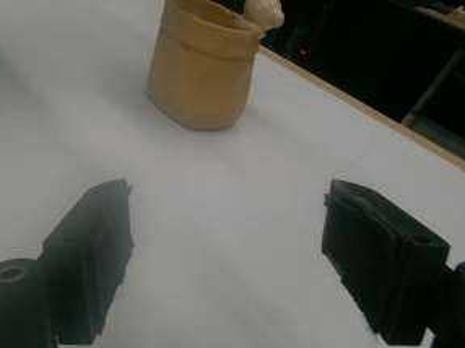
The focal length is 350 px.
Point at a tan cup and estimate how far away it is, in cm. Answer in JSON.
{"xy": [200, 69], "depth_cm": 24.9}
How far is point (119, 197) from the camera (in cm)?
9.1
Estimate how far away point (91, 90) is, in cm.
28.1
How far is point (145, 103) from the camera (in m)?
0.29
